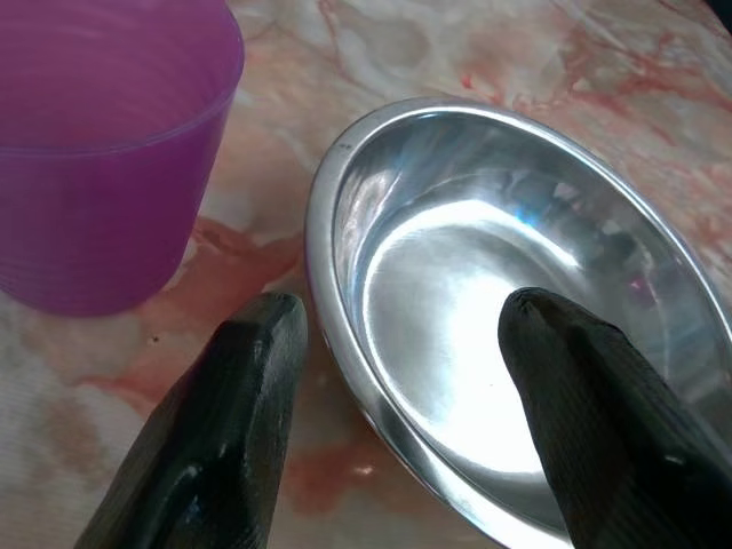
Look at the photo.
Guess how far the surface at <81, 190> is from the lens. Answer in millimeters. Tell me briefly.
From where the picture was taken, the surface at <81, 190> is about 84 mm away.
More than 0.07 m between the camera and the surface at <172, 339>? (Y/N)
Y
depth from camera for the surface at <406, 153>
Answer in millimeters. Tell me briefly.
In this image, the depth of the surface at <406, 153> is roughly 184 mm.
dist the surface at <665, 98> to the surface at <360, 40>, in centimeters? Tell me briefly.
The distance from the surface at <665, 98> to the surface at <360, 40> is 31.5 cm.
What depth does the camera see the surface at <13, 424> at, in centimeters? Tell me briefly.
The estimated depth of the surface at <13, 424> from the camera is 12.5 cm.
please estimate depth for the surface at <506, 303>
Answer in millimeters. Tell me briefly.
The range from the camera to the surface at <506, 303> is 107 mm.
